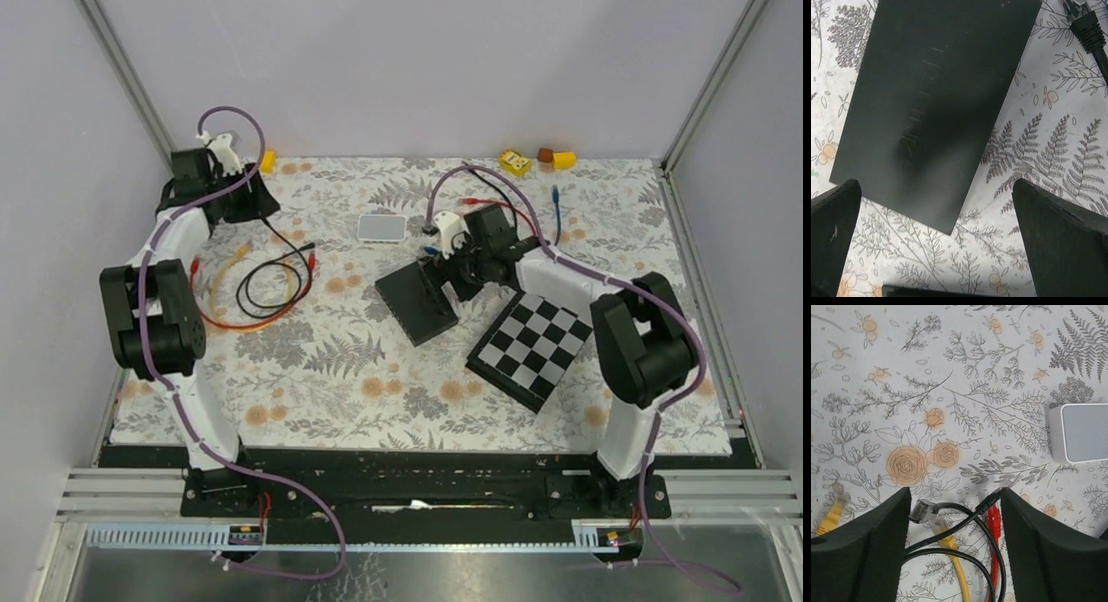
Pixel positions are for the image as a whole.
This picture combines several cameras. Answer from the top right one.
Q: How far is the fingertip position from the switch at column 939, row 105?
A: The fingertips are 0.054 metres from the switch at column 939, row 105.
